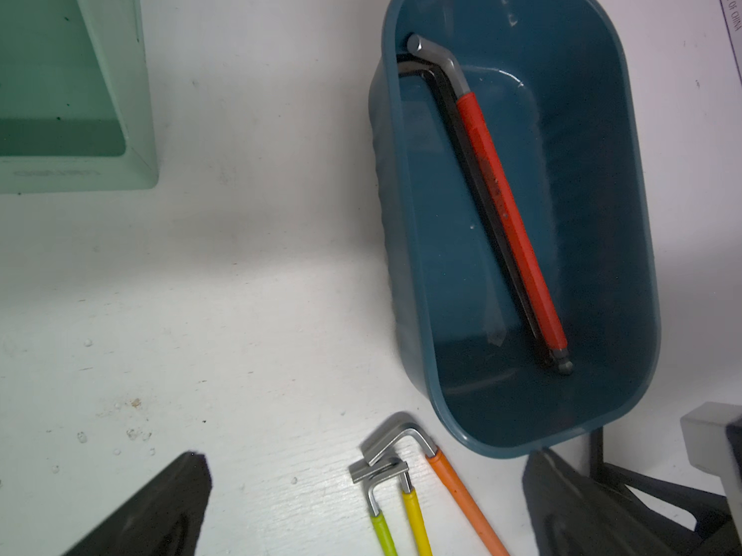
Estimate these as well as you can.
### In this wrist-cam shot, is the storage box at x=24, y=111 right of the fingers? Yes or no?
No.

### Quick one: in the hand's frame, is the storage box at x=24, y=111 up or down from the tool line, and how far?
3.2 inches up.

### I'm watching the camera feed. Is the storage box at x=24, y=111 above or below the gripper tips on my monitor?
Above.

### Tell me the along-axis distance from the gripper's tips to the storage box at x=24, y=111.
4.9 inches.

